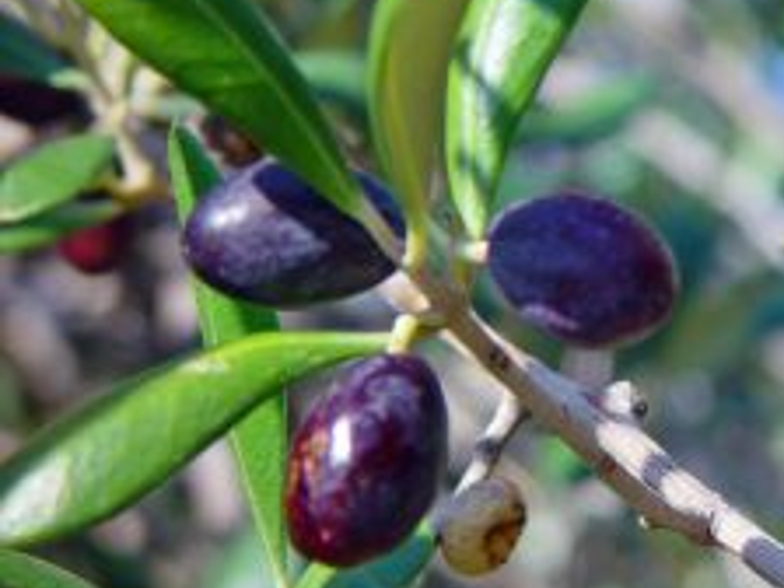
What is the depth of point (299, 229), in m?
0.265
